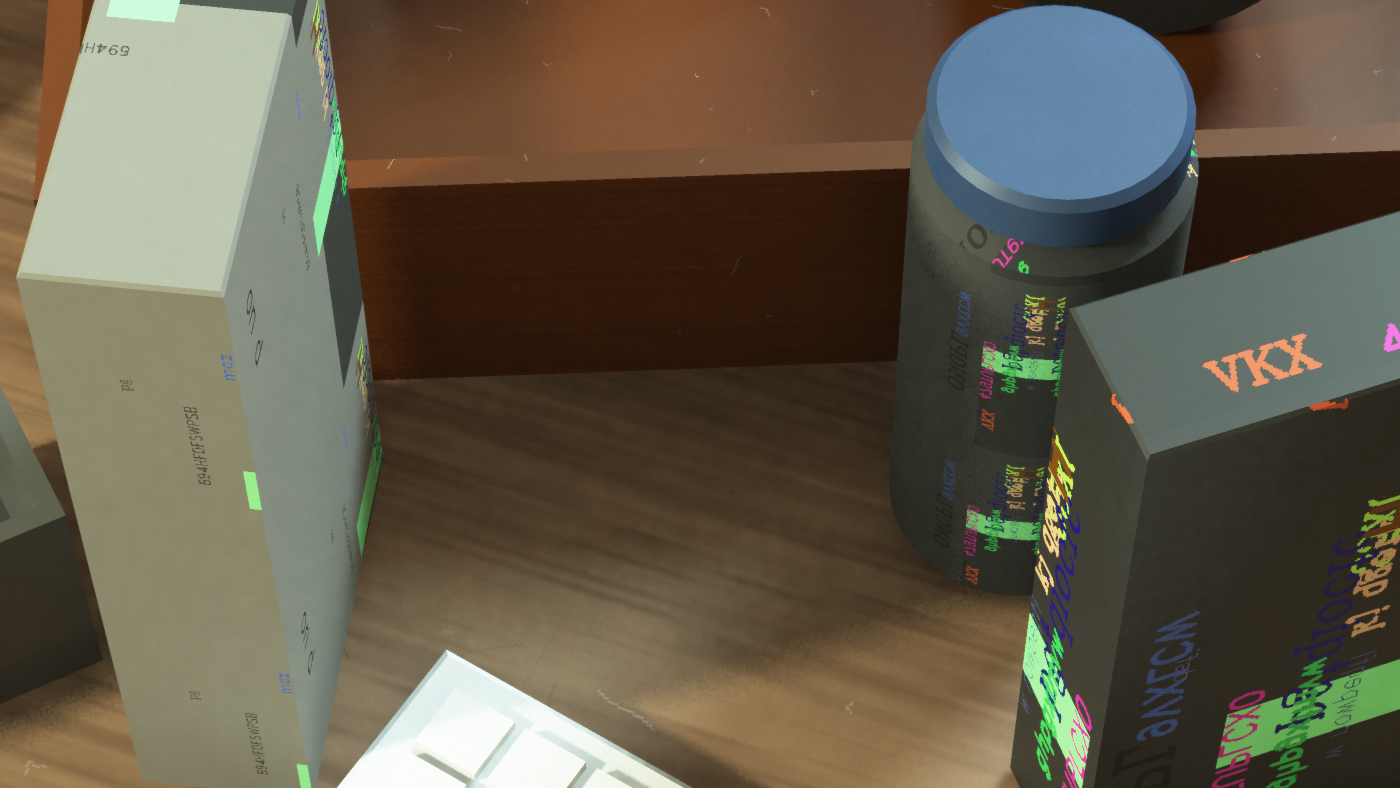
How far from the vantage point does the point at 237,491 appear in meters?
0.749

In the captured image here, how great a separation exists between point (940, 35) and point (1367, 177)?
14.7 cm

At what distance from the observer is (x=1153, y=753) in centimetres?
78.8

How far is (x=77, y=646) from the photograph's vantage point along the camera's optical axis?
2.828 feet

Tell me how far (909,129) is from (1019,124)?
0.614ft

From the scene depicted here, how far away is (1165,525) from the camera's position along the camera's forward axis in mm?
713

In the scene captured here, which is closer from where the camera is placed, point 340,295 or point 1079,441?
point 1079,441

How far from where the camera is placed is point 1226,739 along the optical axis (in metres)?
0.794

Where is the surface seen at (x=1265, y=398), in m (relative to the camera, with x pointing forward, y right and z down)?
(0.698, 0.104, 0.001)

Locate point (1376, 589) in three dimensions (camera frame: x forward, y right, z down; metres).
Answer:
(0.764, 0.136, 0.039)

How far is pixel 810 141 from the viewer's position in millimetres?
955

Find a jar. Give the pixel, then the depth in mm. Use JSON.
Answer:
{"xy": [1014, 245], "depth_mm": 774}

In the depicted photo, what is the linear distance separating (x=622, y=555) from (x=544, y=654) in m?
0.032

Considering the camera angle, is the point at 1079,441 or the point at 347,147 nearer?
the point at 1079,441

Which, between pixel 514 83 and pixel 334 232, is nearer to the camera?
pixel 334 232

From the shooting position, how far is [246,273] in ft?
2.343

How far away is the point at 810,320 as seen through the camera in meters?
0.904

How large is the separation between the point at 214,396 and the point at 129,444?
0.089 feet
